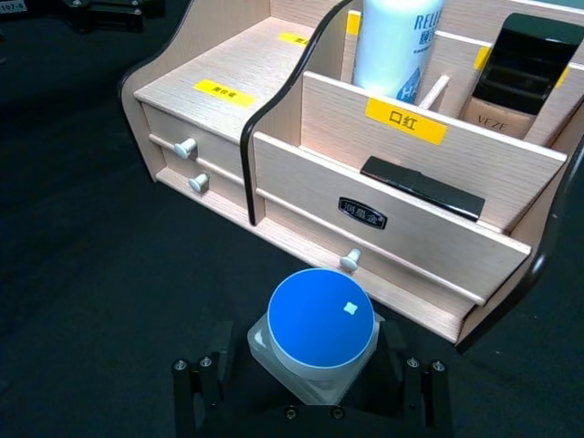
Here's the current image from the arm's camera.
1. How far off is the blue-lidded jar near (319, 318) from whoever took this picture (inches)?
7.1 in
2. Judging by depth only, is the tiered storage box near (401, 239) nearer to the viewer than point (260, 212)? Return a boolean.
true
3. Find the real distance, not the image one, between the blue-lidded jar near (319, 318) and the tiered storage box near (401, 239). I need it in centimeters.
6.5 cm
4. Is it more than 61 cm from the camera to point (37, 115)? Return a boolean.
false
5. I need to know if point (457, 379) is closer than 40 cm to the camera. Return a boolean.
true
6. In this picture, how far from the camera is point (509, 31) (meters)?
0.183 m
